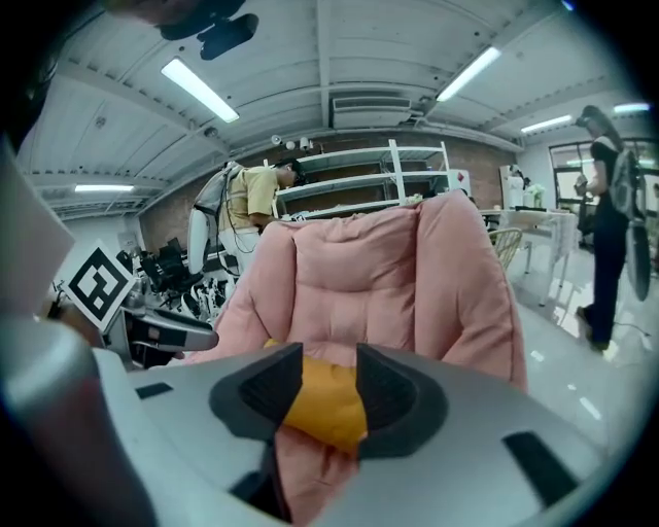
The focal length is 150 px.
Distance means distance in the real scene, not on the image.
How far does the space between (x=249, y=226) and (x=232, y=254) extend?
22.6cm

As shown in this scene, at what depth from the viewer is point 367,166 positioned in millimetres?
2442

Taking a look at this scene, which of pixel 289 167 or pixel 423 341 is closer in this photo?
pixel 423 341

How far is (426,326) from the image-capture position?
260 mm

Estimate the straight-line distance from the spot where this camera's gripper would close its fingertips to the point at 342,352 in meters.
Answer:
0.308

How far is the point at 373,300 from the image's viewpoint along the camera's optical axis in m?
0.365

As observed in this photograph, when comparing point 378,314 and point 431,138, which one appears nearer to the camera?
point 378,314

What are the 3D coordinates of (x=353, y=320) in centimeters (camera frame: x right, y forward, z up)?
(5.4, 36.8, -14.8)

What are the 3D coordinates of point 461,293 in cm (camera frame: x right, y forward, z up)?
(21.2, 20.7, -5.4)

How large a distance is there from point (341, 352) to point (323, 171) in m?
2.748

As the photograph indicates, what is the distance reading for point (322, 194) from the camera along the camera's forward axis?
100.11 inches

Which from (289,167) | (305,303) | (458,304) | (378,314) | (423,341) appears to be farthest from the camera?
(289,167)

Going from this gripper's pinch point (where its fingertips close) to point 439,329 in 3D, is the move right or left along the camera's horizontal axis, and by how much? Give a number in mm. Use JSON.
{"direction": "right", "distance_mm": 200}

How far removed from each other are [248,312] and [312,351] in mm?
205

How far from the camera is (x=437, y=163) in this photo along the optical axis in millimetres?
2337

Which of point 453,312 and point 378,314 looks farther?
point 378,314

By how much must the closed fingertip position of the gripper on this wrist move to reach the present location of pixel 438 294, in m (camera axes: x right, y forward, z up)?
(0.202, 0.144, -0.010)

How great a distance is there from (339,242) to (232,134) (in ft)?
10.265

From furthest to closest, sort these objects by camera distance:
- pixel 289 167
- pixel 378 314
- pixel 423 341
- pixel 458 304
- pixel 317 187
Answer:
pixel 317 187
pixel 289 167
pixel 378 314
pixel 423 341
pixel 458 304

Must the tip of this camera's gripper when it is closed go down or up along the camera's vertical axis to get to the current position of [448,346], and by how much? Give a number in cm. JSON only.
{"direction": "down", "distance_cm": 9.6}

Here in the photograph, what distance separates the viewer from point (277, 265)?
45.1 cm

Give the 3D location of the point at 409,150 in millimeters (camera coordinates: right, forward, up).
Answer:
(1187, 1948, 1693)

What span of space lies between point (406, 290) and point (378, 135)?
316.7 cm

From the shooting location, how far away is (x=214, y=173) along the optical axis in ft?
7.936

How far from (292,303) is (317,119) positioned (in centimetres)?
310.1

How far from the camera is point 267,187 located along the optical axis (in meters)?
0.847

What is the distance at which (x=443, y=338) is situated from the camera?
0.734 ft
